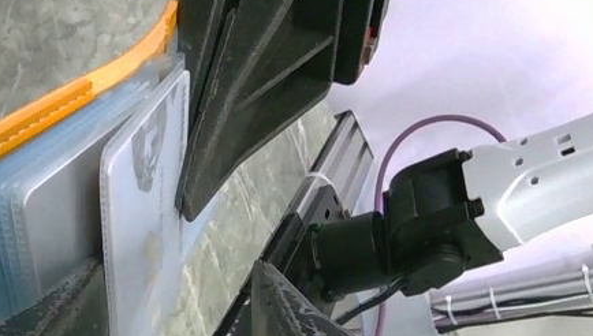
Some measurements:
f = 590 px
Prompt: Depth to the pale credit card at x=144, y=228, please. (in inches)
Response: It's about 5.9 inches away.

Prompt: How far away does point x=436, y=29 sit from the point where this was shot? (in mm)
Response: It's 699 millimeters away.

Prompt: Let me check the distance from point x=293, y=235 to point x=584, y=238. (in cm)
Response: Close to 45.6 centimeters.

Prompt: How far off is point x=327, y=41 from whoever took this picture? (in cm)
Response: Approximately 20.8 centimeters.

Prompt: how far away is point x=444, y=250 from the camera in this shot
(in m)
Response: The depth is 0.436 meters.

